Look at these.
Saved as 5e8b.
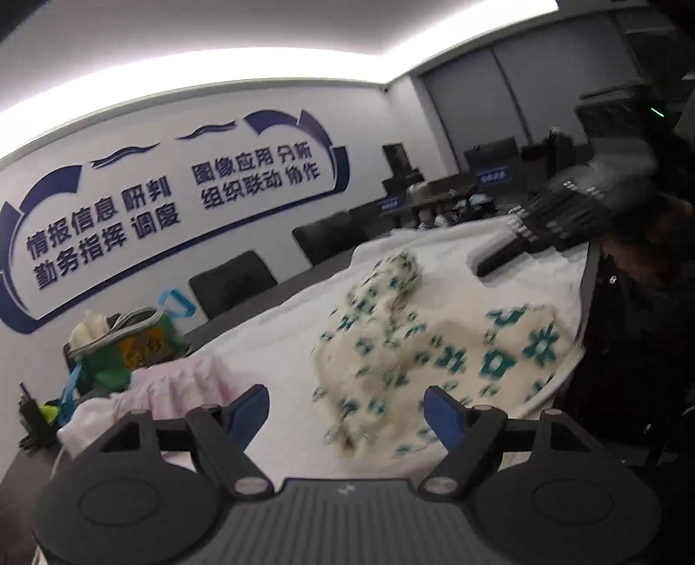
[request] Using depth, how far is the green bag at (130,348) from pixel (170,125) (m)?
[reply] Just about 2.63m.
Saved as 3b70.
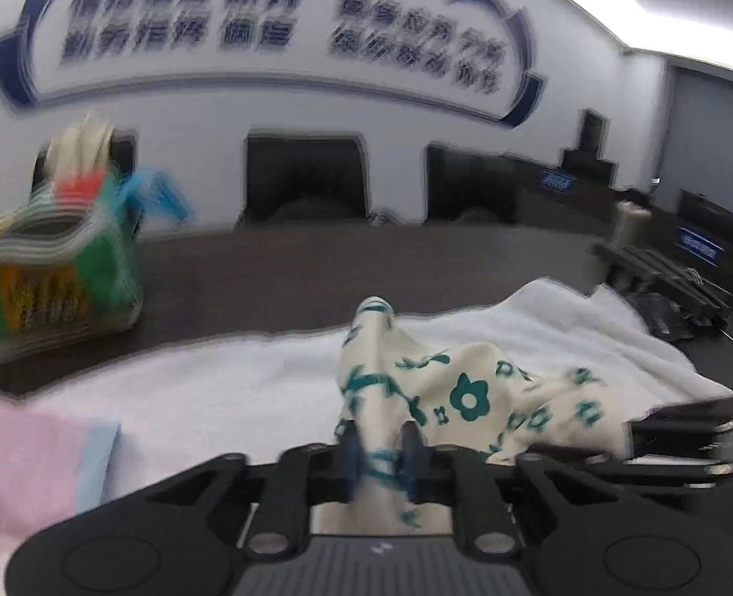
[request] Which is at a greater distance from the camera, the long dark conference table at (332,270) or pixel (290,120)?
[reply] Pixel (290,120) is more distant.
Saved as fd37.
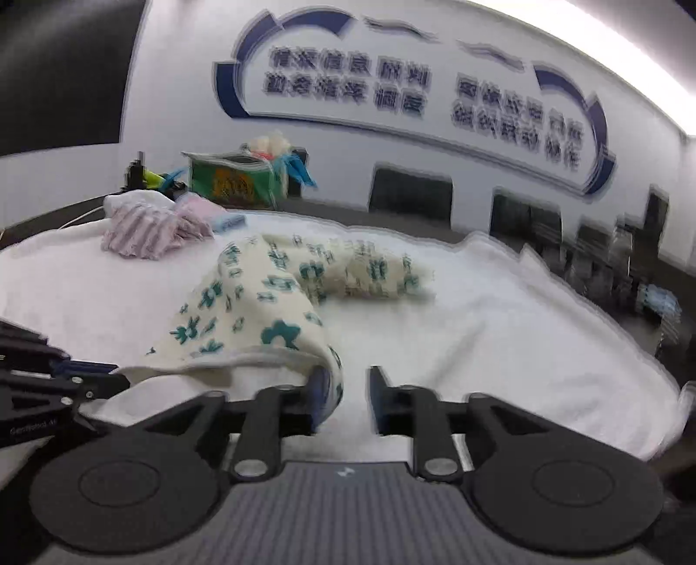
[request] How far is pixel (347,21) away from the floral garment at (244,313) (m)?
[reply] Roughly 2.98m in a straight line.
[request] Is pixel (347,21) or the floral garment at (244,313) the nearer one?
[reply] Pretty sure it's the floral garment at (244,313).
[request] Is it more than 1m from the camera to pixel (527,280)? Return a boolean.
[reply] False
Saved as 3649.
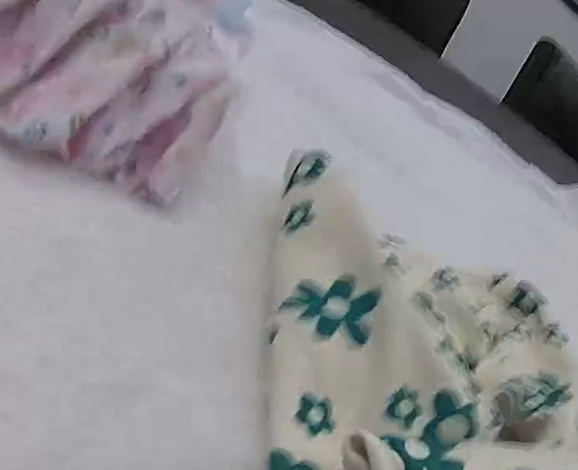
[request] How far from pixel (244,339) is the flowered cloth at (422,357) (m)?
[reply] Roughly 0.06m in a straight line.
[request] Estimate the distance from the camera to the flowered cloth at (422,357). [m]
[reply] Approximately 0.19m.
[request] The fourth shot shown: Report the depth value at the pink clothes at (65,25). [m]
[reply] Somewhere near 0.22m.
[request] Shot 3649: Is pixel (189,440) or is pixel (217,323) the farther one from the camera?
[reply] Pixel (217,323) is further.
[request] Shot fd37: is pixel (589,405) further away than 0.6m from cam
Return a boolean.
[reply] False
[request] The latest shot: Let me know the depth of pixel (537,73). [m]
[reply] Somewhere near 1.62m.
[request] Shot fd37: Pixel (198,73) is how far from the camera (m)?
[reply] It's 2.24m away.
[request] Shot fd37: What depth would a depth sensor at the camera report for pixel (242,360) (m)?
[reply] The depth is 0.18m.
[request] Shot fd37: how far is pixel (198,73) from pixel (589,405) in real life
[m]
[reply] My estimate is 3.39m.
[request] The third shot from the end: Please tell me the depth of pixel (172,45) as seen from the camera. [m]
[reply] 1.61m or so.
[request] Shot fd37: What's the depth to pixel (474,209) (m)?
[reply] Approximately 2.61m.
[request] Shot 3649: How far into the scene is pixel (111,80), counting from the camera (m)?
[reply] Looks like 0.22m.
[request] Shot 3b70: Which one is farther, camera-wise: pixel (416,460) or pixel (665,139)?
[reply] Pixel (665,139) sits farther back.
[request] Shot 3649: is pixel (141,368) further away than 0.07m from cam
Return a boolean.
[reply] True
